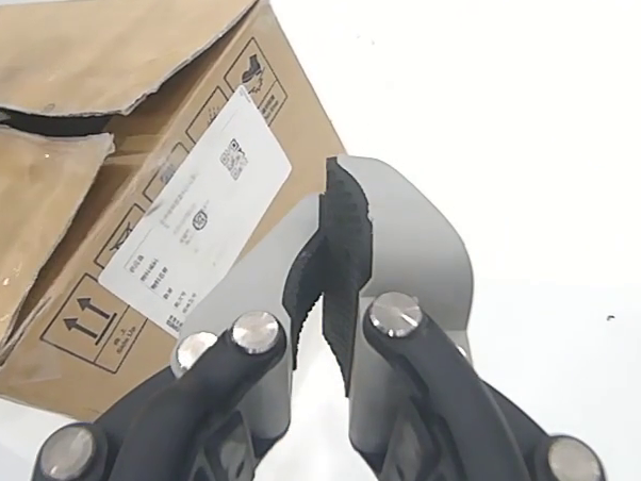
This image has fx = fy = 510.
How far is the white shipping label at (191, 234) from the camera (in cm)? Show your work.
True size: about 12.6 cm
Edge pixels: (136, 310), (269, 130)
Size in pixels = sqrt((269 - 136)^2 + (310 - 130)^2) = 224 px
Depth = focal length * true size / size in pixels = 510 * 12.6 / 224 = 28.7 cm
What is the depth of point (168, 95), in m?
0.262
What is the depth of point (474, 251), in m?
0.335
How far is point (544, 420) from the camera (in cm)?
26.7
